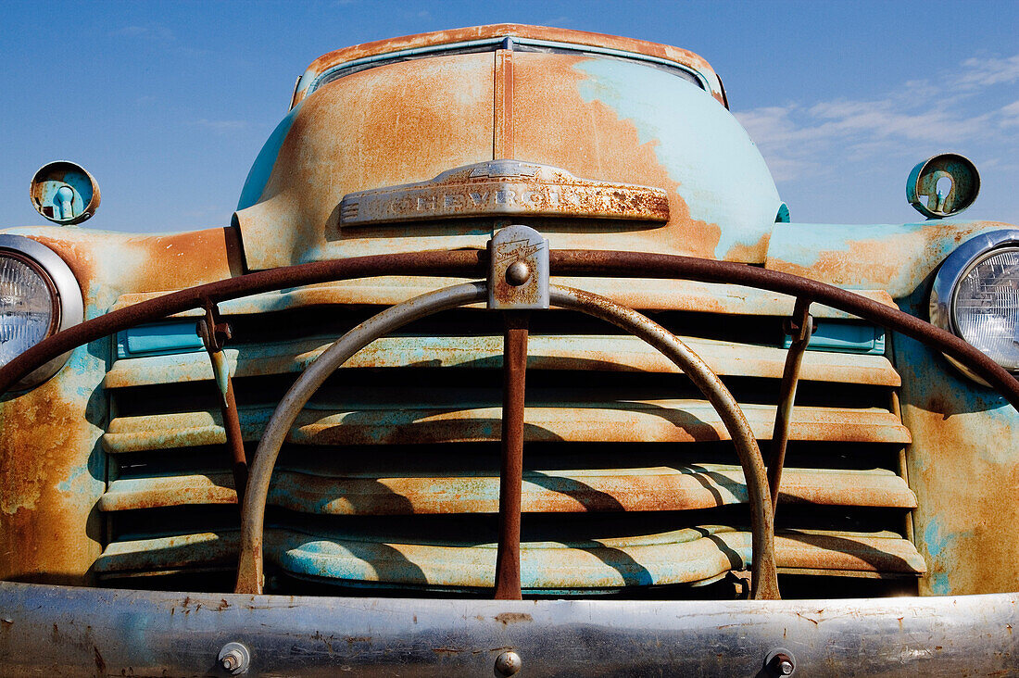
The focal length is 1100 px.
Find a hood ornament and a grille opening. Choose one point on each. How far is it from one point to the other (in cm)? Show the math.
Hood ornament: pixel (505, 196), depth: about 160.5 cm
Grille opening: pixel (429, 464), depth: about 153.7 cm
Difference in the image plane: about 39.7 cm
Depth difference = 160.5 - 153.7 = 6.8 cm
Distance = sqrt(difference in the image plane^2 + depth difference^2) = sqrt(39.7^2 + 6.8^2) = 40.3 cm
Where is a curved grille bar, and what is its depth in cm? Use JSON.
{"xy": [476, 295], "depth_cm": 130.3}
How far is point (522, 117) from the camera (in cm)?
178.1
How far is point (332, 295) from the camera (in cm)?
155.9
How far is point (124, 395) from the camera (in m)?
1.705
